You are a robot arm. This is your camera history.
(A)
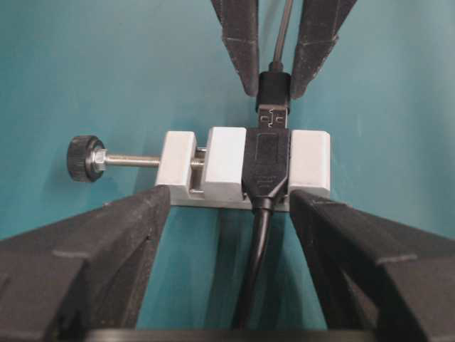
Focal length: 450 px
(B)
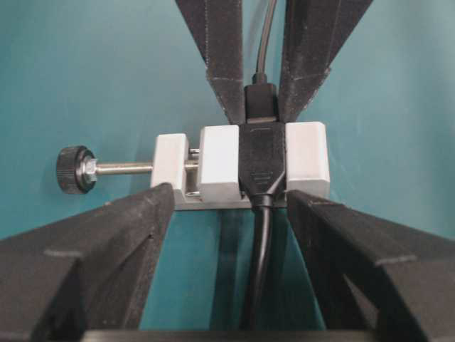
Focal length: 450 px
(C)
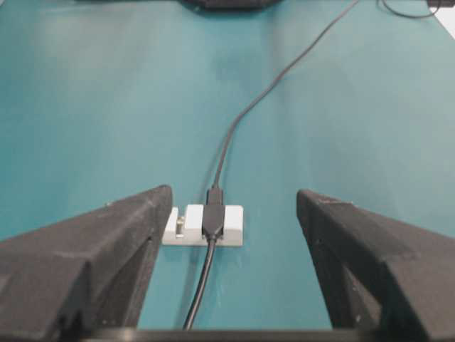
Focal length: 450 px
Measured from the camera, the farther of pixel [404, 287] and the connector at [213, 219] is the connector at [213, 219].
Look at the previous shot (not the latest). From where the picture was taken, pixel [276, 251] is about 6.6 in away.
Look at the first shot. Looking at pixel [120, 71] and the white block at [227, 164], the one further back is pixel [120, 71].
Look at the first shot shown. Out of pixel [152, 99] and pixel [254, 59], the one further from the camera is pixel [152, 99].
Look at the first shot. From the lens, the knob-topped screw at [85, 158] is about 6.8 in away.
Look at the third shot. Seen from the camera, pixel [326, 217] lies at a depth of 5.0 in.
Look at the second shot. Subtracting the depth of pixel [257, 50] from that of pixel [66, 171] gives -2.1 in.
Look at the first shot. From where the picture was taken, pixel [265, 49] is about 9.0 in away.
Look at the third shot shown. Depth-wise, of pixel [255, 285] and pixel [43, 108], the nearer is pixel [255, 285].
